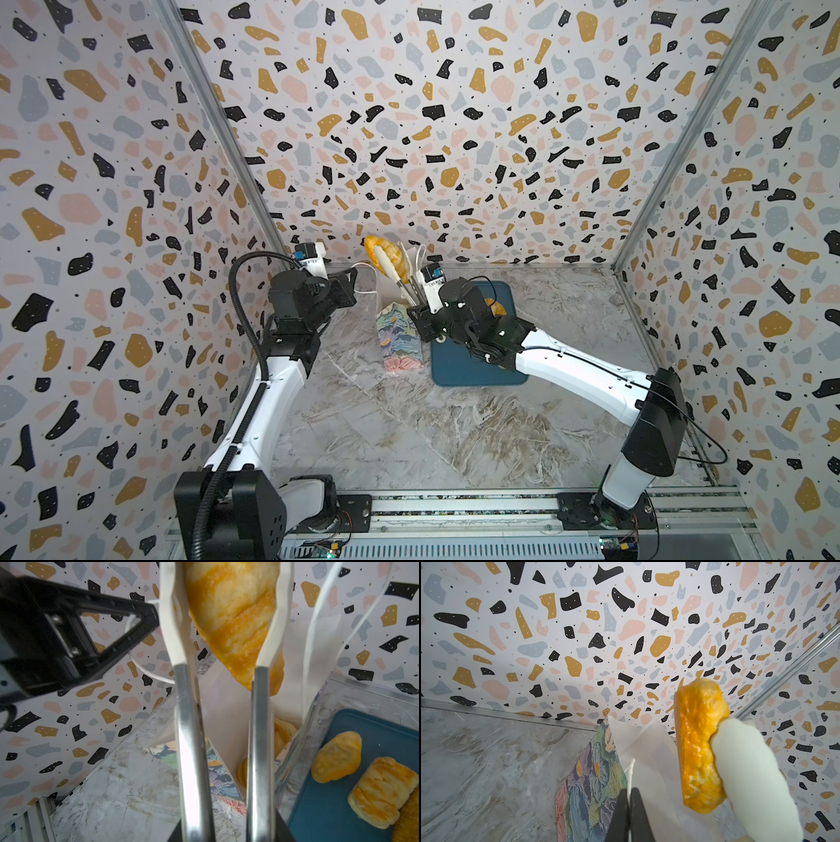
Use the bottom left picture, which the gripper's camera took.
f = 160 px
The end effector reaches the golden croissant located at x=233, y=613 with its fingertips after moving 0.3 centimeters to the right, 9.0 centimeters up and 5.1 centimeters forward.
Moving straight along its axis, the tool tip reaches the level of the ridged roll located at x=383, y=791 after 11.2 centimeters.
To bring the tool in line with the ridged roll located at x=383, y=791, nudge it right.
